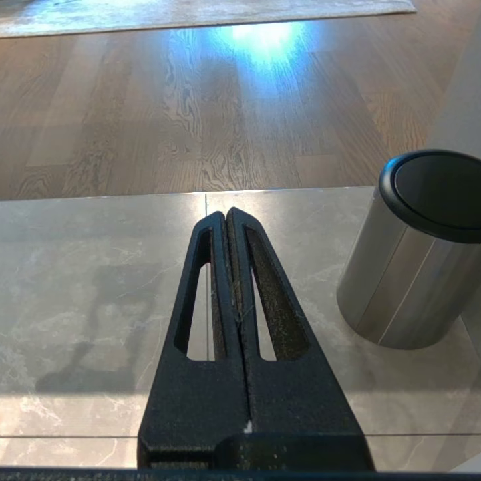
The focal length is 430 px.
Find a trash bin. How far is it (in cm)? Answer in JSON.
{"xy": [447, 209], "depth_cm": 57.2}
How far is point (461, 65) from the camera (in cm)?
74.7
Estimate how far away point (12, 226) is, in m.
0.98
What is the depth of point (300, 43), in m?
1.46
